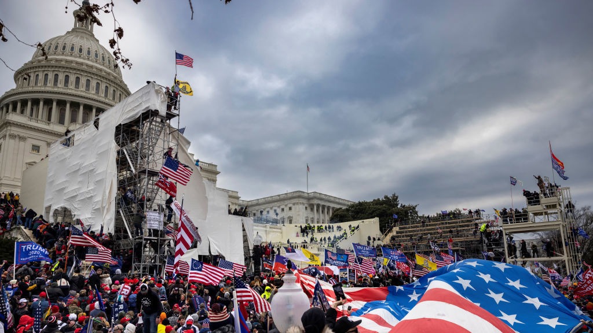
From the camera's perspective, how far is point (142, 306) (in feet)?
32.0

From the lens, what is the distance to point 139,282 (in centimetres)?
1378

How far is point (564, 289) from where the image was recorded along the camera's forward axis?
17.6 meters

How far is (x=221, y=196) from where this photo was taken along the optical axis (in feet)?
109

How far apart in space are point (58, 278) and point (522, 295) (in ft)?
41.6

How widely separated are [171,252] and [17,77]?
207ft

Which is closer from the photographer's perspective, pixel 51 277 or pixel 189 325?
pixel 189 325

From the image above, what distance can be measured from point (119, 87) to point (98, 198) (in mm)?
52804

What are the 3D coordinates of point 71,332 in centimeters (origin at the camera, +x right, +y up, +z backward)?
(-444, -327, -836)

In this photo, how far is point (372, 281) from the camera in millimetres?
17234

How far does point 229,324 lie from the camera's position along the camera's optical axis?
7566 millimetres

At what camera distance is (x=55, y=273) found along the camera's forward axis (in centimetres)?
1370

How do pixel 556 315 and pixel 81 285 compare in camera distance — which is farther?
pixel 81 285

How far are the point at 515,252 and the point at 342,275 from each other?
16909 mm

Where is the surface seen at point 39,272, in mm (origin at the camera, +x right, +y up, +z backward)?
(-8829, -3625, -14539)

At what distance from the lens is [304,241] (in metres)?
52.2

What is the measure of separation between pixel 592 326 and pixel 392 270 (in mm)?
18133

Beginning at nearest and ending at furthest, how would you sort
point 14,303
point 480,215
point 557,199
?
point 14,303
point 557,199
point 480,215

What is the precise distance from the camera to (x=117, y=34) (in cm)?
471

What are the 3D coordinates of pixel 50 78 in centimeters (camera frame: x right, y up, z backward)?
(-3978, 1426, -6844)

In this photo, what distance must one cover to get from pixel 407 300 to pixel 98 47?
81.2 meters

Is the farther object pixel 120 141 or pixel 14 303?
pixel 120 141

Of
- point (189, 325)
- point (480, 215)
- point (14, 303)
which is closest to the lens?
point (189, 325)
